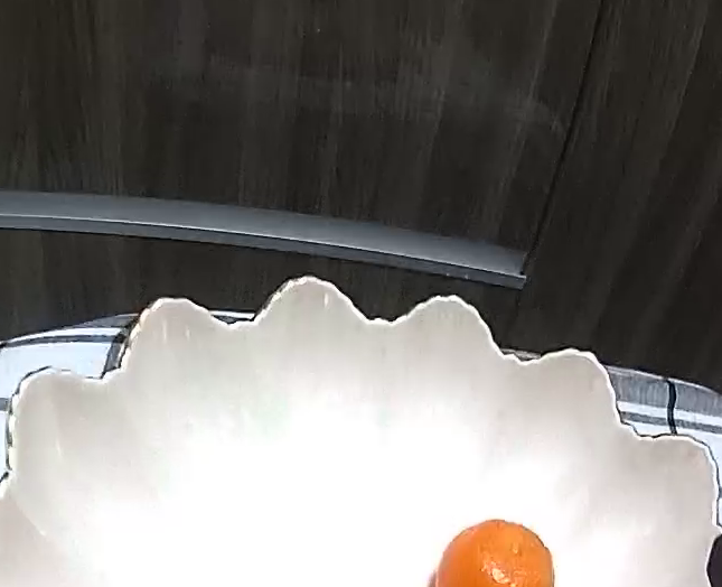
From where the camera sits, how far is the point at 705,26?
1.724ft

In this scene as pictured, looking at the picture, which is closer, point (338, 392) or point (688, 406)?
point (338, 392)

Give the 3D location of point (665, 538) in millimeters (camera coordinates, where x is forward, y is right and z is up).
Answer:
(247, 128, -89)

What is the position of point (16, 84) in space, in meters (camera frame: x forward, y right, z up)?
(0.500, -0.268, 0.185)

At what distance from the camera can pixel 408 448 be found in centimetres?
28.1

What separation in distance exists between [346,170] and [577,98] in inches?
8.34

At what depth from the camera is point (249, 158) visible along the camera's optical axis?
0.57 metres

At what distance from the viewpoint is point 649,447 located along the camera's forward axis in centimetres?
26.4

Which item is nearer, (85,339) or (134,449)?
(134,449)

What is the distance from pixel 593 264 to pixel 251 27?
377 mm

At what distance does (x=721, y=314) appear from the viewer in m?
0.69

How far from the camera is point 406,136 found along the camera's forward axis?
56.9cm

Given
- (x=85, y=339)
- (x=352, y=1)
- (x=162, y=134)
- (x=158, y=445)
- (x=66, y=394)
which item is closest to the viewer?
(x=66, y=394)

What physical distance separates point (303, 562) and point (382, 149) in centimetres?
40.2

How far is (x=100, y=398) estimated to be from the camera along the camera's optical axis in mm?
215

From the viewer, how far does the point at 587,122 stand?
0.57 metres

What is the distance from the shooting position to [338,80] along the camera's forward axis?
0.54 meters

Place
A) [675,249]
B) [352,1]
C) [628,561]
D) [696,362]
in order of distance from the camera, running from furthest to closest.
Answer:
1. [696,362]
2. [675,249]
3. [352,1]
4. [628,561]

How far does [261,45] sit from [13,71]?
20.0 cm

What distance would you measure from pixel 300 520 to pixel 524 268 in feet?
1.47

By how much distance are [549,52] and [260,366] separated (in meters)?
0.41

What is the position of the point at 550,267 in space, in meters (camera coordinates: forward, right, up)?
(0.647, 0.182, 0.030)

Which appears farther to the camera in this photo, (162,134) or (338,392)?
(162,134)
